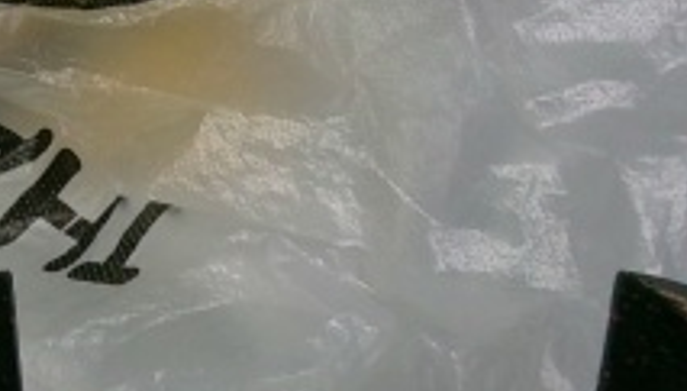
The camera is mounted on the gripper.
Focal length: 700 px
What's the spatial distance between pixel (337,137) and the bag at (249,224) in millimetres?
about 32 mm
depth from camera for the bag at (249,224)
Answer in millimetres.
about 158 mm
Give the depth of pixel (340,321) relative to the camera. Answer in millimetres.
about 148 mm
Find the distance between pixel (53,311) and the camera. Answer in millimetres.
about 145 mm
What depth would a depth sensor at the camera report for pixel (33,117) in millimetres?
about 172 mm
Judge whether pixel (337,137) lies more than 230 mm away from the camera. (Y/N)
N
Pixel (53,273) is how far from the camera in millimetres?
about 152 mm
